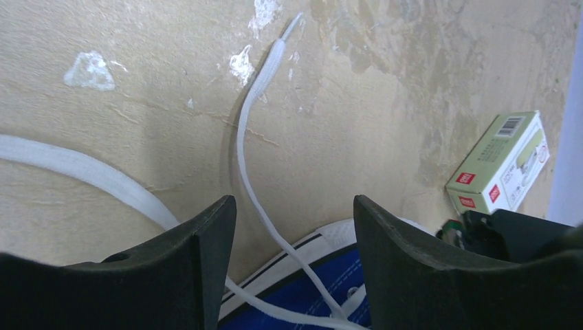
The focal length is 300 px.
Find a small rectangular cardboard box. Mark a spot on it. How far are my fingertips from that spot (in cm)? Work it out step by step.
Where the fingertips would meet: at (293, 200), depth ≈ 15.0 cm
Small rectangular cardboard box: at (502, 161), depth ≈ 25.5 cm
Forward = object depth − fingertip depth = 25.5 − 15.0 = 10.5 cm
Right of the fingertips ≈ 17.8 cm
Down from the fingertips ≈ -2.2 cm
Straight-line distance = √(forward² + right² + down²) = √(10.5² + 17.8² + (-2.2)²) = 20.8 cm
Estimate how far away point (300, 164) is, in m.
0.186
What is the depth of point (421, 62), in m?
0.233
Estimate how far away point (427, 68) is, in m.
0.238
